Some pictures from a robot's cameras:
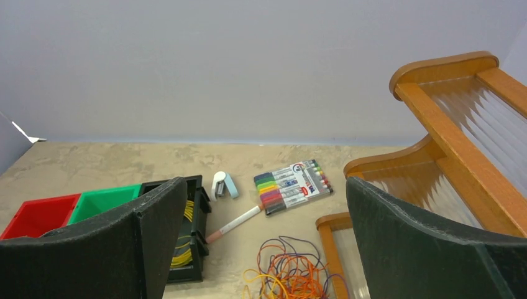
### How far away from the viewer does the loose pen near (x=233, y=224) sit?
about 20.3 in

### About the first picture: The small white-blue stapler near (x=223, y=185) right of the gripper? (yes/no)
no

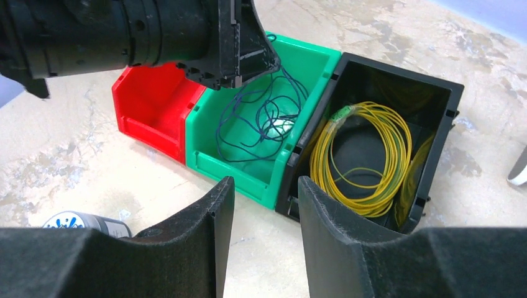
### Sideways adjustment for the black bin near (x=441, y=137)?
right 6.1 in

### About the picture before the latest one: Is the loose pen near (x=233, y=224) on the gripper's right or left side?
left

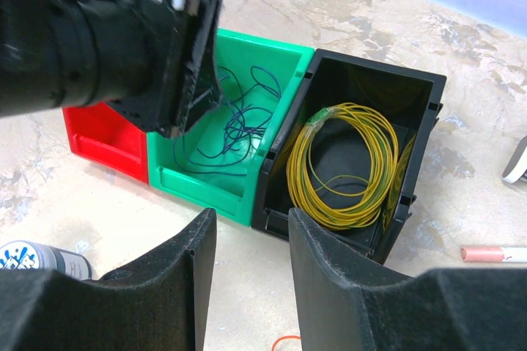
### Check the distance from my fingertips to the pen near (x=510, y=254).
about 10.3 in

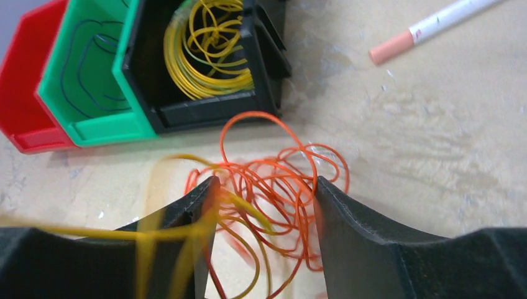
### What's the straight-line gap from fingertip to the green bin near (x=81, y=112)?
about 9.7 in

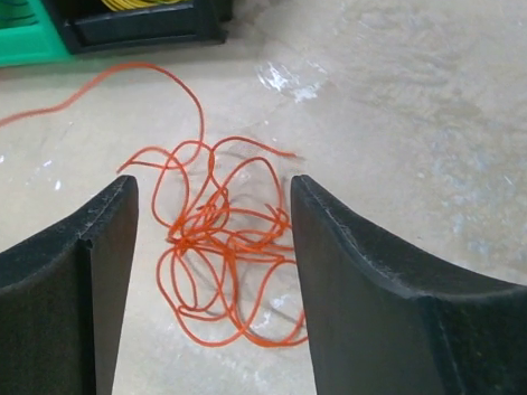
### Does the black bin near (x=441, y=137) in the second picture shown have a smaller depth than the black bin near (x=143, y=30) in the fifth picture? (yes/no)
yes

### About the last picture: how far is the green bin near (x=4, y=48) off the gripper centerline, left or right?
left 6.3 in

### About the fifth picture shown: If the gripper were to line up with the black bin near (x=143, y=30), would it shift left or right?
left

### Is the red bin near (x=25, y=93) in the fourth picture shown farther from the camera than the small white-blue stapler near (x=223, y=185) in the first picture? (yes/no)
no

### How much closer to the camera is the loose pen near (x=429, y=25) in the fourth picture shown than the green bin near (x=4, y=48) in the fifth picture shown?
6.9 in

